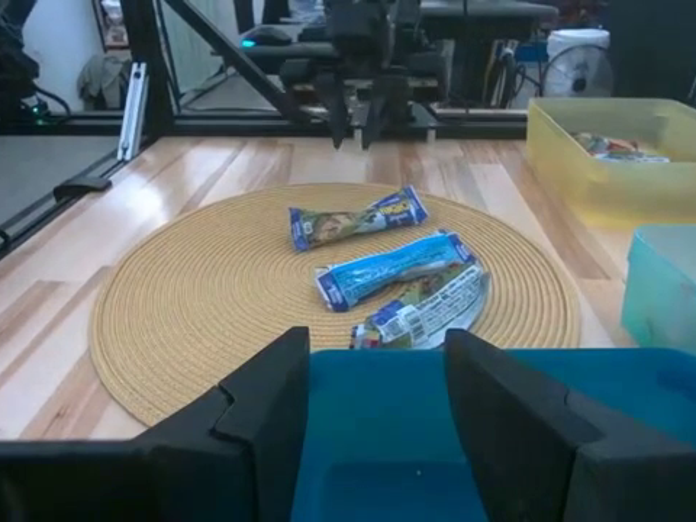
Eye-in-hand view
Q: Is the spot at column 667, row 131 farther from the camera than the spot at column 438, row 364?
A: Yep
Q: Of the spot at column 554, row 248 and the spot at column 461, row 151, which has the smaller depth?
A: The closer one is the spot at column 554, row 248.
Q: Tell me: the spot at column 435, row 440 or the spot at column 399, row 93, which is nearer the camera?
A: The spot at column 435, row 440 is the nearer one.
Q: How far away from the viewer does the spot at column 644, row 412 sit (cm)?
A: The camera is 22.3 centimeters from the spot at column 644, row 412.
